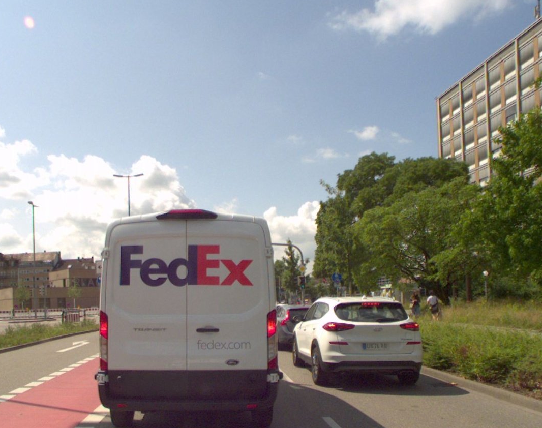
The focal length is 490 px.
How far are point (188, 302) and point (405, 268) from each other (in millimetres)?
29333

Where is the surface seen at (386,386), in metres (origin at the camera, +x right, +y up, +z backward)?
(2.02, -3.08, -8.90)

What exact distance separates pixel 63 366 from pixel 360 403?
24.5ft

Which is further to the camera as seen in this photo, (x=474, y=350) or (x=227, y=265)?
(x=474, y=350)

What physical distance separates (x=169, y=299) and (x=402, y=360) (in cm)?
502

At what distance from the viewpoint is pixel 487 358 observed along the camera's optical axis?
29.6 feet

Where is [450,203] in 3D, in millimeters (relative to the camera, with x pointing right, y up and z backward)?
(9977, 331, -30872)

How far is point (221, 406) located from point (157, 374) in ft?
2.47

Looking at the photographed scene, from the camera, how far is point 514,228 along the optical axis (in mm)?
18579

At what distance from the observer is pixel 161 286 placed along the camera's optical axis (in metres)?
5.17

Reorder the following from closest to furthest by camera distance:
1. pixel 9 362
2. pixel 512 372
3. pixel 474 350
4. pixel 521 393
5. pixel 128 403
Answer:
pixel 128 403 < pixel 521 393 < pixel 512 372 < pixel 474 350 < pixel 9 362

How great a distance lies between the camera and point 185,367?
4948 millimetres

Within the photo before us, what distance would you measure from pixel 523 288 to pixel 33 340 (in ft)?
162

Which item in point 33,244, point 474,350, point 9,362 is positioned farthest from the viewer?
point 33,244

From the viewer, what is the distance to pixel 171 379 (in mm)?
4880

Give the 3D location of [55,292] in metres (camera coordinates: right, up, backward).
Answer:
(-34.67, -12.06, -73.46)

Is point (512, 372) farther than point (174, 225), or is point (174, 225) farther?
point (512, 372)

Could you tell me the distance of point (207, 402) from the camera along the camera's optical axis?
15.9 ft

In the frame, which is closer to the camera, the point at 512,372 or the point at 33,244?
the point at 512,372

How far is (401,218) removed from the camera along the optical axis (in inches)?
1247

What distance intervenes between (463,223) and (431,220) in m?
11.5

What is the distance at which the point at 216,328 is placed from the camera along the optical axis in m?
5.08

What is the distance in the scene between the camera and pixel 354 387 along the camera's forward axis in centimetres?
879
